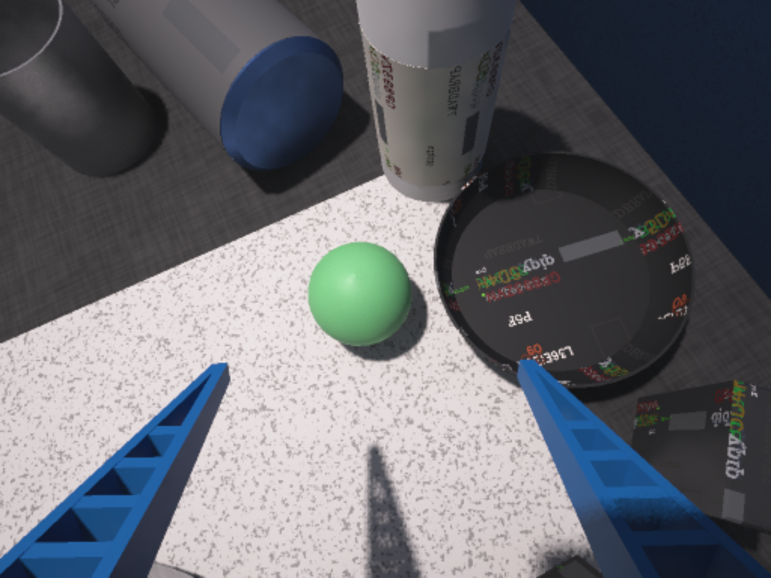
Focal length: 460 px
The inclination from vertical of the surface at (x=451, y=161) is 0°.
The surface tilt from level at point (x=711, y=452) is 90°.
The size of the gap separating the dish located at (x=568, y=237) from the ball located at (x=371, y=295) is 1 cm.
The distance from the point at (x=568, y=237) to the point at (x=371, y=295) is 10 cm.
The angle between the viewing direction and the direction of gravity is 19°.
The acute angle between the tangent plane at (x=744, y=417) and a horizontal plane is 1°.
